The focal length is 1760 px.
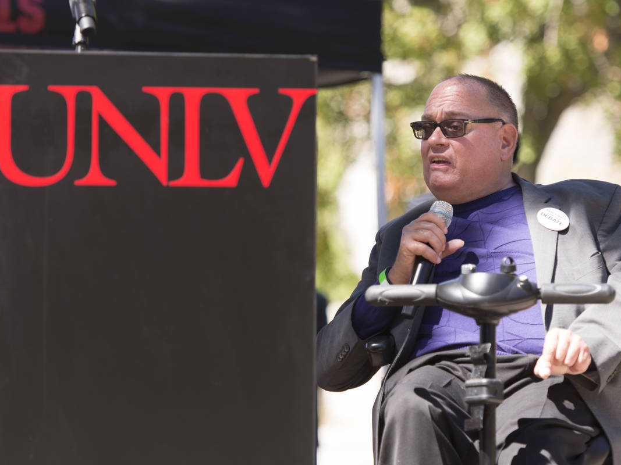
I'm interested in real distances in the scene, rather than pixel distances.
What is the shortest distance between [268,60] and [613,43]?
16.5 metres

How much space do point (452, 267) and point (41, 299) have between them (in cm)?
224

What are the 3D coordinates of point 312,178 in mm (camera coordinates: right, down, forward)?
(3, -99, 3250)

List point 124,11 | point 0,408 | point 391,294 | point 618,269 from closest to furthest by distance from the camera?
point 0,408 → point 391,294 → point 618,269 → point 124,11

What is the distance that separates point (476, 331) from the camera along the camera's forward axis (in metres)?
4.96

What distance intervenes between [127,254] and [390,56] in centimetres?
1517

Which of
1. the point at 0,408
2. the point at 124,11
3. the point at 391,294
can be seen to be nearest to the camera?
the point at 0,408

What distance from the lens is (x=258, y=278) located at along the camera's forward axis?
3.20 m

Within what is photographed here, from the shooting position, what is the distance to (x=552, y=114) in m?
19.7

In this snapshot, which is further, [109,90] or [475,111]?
[475,111]

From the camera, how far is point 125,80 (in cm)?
321

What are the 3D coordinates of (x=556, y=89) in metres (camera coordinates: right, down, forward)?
(2.63, -1.53, 18.88)

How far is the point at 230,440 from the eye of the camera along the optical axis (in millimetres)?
3191

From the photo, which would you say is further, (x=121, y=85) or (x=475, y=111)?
(x=475, y=111)

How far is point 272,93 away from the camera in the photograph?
3239 millimetres

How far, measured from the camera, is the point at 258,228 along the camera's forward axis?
10.5 feet

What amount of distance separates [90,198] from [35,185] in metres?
0.10

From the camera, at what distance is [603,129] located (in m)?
20.2

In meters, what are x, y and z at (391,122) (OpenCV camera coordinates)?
(0.86, -1.17, 18.74)

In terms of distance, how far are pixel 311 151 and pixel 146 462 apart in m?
0.64

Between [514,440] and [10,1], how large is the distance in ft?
14.8

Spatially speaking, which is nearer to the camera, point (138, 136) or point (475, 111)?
point (138, 136)

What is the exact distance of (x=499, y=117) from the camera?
5643mm
